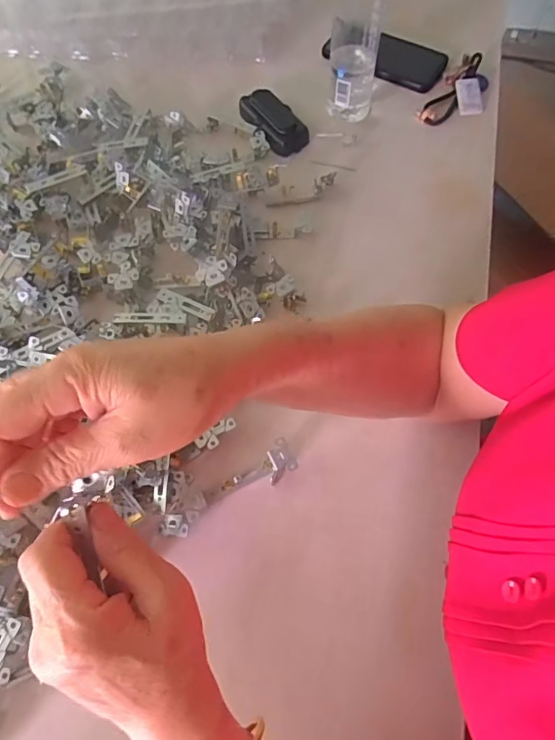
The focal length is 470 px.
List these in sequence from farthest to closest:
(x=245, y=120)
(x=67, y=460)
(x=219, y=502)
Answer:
(x=245, y=120) > (x=219, y=502) > (x=67, y=460)

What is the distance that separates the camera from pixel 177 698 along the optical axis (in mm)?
238

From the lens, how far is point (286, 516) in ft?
1.393

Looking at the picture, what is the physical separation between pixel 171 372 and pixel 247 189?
0.400m

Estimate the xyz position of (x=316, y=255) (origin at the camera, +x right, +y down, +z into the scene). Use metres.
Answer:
(0.045, -0.131, 0.540)

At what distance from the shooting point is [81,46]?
26.95 inches

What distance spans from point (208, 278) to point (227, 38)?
0.412m

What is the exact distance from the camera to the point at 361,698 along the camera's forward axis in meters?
0.360

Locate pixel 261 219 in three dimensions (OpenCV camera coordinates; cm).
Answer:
(-1.9, -17.8, 55.9)

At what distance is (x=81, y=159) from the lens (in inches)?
22.93

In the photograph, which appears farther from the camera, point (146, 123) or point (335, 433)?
point (146, 123)

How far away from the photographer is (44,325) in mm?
493

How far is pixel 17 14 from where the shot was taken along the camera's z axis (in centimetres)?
62.0

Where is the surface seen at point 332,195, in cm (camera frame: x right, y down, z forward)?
(6.8, -21.5, 57.9)

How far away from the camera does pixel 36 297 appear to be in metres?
0.501

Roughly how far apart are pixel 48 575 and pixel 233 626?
0.209 metres

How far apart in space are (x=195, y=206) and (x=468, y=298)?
0.330 metres

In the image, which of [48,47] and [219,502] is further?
[48,47]

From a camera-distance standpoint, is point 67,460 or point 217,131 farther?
point 217,131

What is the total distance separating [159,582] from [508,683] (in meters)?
0.194

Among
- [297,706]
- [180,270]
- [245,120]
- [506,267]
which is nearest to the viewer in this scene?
[297,706]

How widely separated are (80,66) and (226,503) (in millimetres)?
683

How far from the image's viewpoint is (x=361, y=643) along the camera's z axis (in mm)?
381
